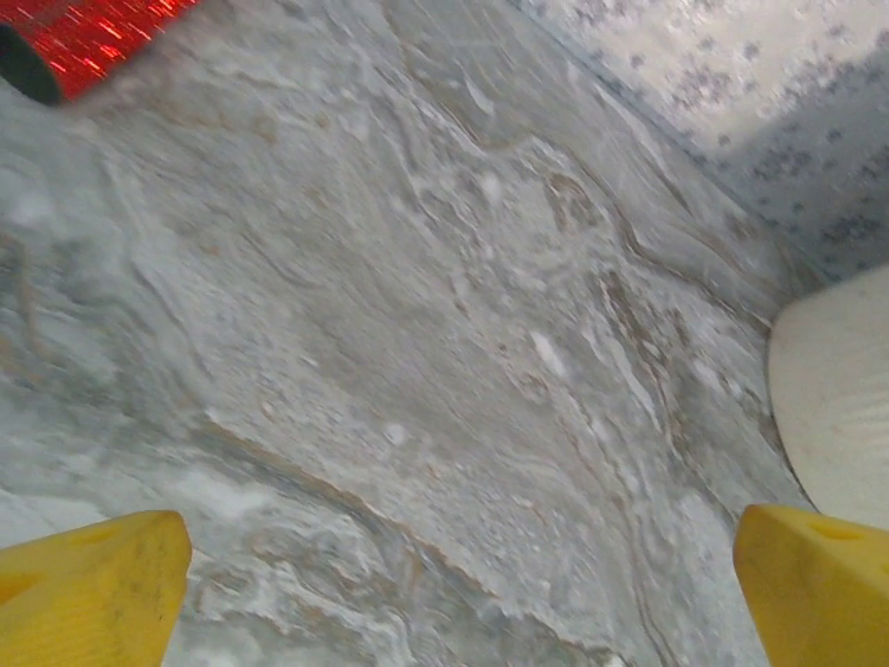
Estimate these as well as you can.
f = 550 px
[request] how far do the fingers have to go forward to get to the glittery red tube located at <60, 47>
[reply] 161 mm
[request] Which way to the glittery red tube located at <60, 47> from the tool tip, left or right?
[reply] left
[request] To aim the TCP right at the glittery red tube located at <60, 47>, is that up or down in the image?
[reply] up
